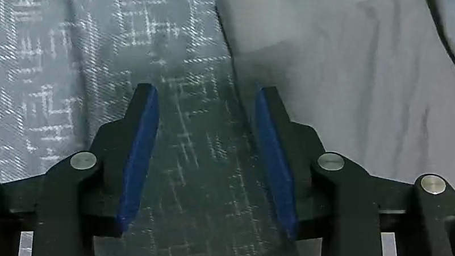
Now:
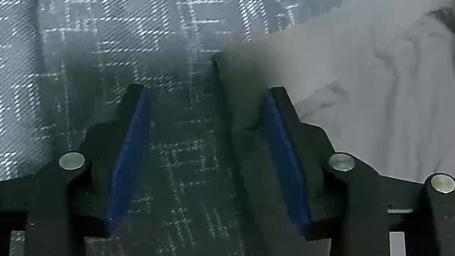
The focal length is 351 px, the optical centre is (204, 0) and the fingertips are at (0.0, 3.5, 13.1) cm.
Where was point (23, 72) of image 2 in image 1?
[58, 21]
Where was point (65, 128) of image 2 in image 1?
[90, 64]
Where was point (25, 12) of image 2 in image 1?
out of view
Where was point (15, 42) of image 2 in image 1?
[51, 0]
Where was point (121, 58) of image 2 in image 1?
[136, 9]
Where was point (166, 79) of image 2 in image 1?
[172, 25]
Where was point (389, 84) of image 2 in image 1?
[371, 32]
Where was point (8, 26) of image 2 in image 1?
out of view
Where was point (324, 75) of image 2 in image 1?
[307, 23]
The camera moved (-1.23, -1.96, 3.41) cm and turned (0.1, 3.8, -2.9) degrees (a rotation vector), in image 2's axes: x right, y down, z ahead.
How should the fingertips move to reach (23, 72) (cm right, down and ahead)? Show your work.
Same point in image 1: (58, 21)
Lens distortion: too large to triangulate
Depth by eye ≈ 11.5 cm
Right of the camera ≈ -6.6 cm
Down from the camera ≈ 2.6 cm
Offset = (right, down, depth) − fingertips = (-6.6, 2.6, 11.5) − (0.0, 3.5, 13.1) = (-6.6, -0.9, -1.6) cm
Between the fingers? no
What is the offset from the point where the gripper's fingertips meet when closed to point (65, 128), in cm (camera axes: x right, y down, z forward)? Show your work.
Same point in image 1: (90, 64)
Lens distortion: too large to triangulate
Depth by eye ≈ 11.2 cm
Right of the camera ≈ -5.0 cm
Down from the camera ≈ 4.5 cm
Offset = (right, down, depth) − fingertips = (-5.0, 4.5, 11.2) − (0.0, 3.5, 13.1) = (-5.0, 1.0, -1.9) cm
Between the fingers? maybe
